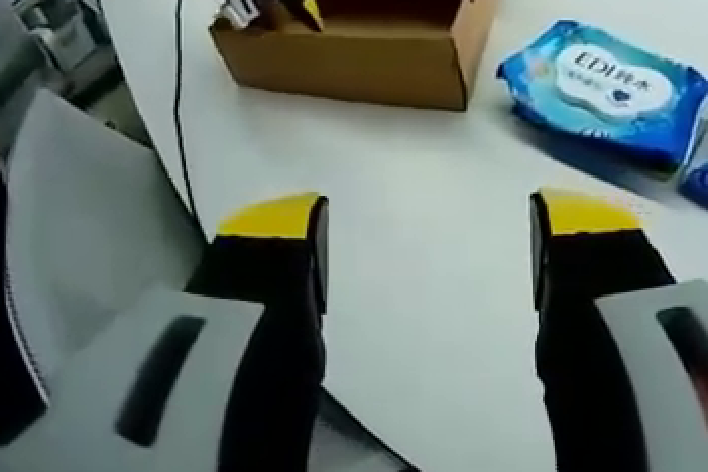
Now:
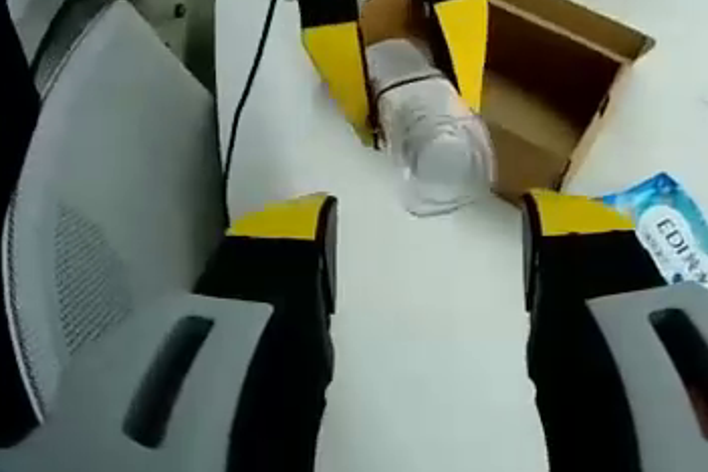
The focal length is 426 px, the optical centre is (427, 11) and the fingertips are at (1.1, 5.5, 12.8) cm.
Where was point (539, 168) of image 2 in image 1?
[431, 56]
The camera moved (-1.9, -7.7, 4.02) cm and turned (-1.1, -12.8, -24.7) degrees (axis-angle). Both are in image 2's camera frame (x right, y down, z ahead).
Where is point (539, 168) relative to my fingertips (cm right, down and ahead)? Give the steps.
Same point in image 1: (431, 56)
Lens distortion: too large to triangulate
Depth by eye: about 31.6 cm
Right of the camera: about 9.0 cm
Down from the camera: about 12.6 cm
From the fingertips = (right, down, depth) - fingertips = (9.0, 12.6, 31.6) - (1.1, 5.5, 12.8) = (7.9, 7.1, 18.8) cm
Would the fingertips close on that exact spot? no
